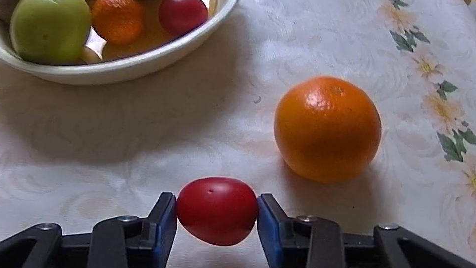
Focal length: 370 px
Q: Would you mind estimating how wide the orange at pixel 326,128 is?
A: 5.3 cm.
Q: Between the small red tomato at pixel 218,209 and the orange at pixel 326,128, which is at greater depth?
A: The orange.
